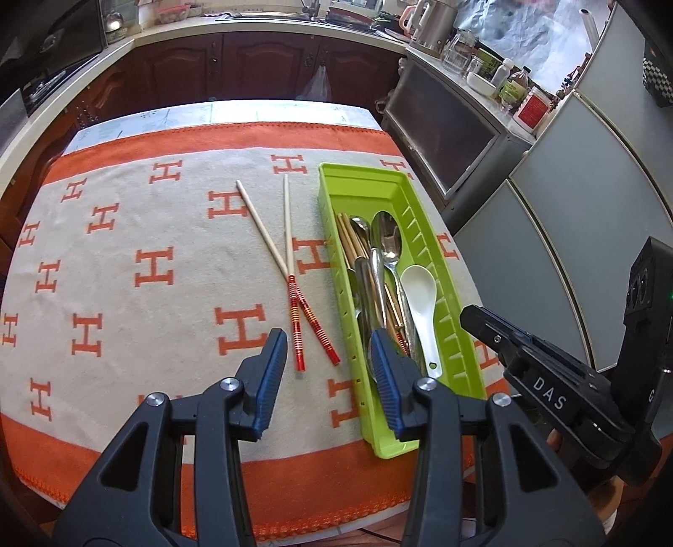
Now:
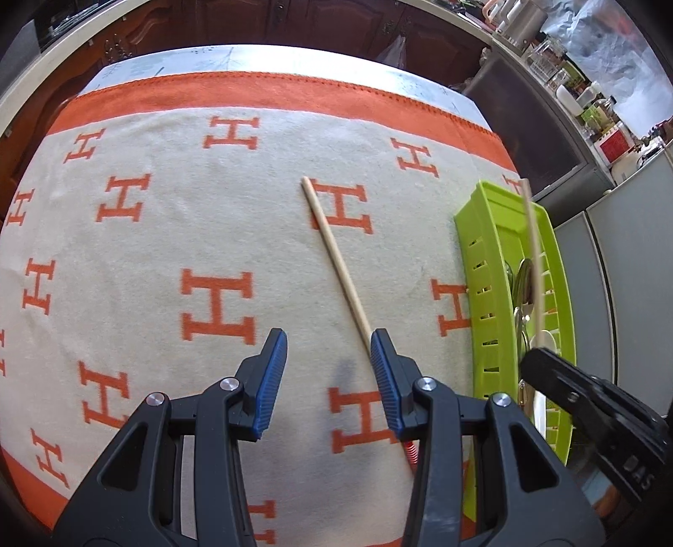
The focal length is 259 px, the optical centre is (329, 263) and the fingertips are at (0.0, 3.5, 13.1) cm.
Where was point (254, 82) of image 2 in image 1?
[180, 135]
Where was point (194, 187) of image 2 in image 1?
[143, 206]
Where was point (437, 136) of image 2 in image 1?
[313, 145]
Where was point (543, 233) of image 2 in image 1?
[406, 191]
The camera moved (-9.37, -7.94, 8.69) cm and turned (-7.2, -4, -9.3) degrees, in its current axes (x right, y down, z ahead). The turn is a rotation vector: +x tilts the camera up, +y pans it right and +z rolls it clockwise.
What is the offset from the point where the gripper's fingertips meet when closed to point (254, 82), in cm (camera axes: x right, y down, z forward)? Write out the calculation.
In image 1: (180, 135)
Lens distortion: too large to triangulate
Depth by eye ~ 22.4 cm
Right of the camera ~ -8.3 cm
Down from the camera ~ -19.9 cm
From the fingertips = (right, down, depth) - fingertips = (-8.3, -19.9, 22.4) - (0.0, 3.5, 13.1) = (-8.3, -23.4, 9.3) cm
Between the fingers? no
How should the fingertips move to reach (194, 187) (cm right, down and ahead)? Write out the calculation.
In image 1: (143, 206)
Lens distortion: too large to triangulate
Depth by eye ~ 16.7 cm
Right of the camera ~ -10.0 cm
Down from the camera ~ -5.7 cm
From the fingertips = (right, down, depth) - fingertips = (-10.0, -5.7, 16.7) - (0.0, 3.5, 13.1) = (-10.0, -9.2, 3.6) cm
Between the fingers? no
